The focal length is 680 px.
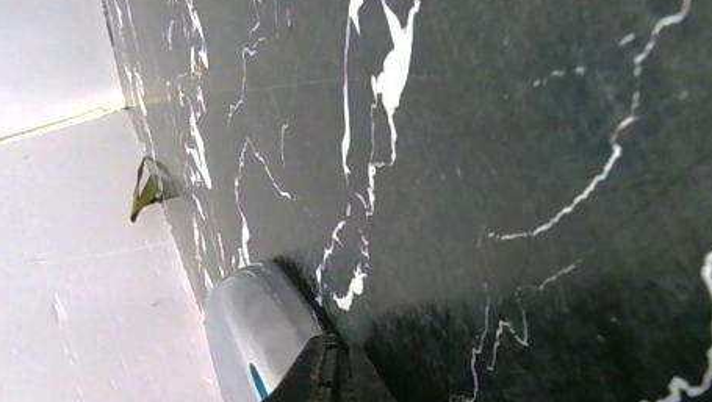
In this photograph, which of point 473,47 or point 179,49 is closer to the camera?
point 473,47

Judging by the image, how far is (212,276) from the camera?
0.375 m

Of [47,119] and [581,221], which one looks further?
[47,119]

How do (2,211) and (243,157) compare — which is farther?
(2,211)

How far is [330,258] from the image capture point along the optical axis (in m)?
0.147

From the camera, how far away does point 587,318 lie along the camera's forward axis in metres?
0.068

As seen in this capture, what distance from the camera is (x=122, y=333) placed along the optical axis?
0.536 metres

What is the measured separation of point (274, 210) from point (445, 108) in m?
0.107

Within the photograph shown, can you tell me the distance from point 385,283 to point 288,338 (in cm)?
4.6

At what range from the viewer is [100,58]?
561 mm

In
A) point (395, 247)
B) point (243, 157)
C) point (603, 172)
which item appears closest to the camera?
point (603, 172)

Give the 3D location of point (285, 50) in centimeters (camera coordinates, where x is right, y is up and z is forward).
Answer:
(-1.4, 2.9, 13.5)

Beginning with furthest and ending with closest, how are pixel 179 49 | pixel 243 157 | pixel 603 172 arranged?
pixel 179 49, pixel 243 157, pixel 603 172

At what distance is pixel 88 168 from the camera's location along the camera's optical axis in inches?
23.43

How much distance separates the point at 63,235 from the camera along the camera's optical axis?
0.565 meters

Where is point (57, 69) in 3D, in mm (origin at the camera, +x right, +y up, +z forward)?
(-239, 104, 550)

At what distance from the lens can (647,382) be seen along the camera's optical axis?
0.202 ft

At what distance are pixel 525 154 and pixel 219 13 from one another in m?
0.126

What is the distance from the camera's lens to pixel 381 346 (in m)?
0.133

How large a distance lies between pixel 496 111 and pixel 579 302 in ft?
0.071

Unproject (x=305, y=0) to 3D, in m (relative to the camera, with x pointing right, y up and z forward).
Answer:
(-0.008, 0.033, 0.117)

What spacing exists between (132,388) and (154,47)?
1.008 feet

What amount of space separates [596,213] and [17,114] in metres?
0.601
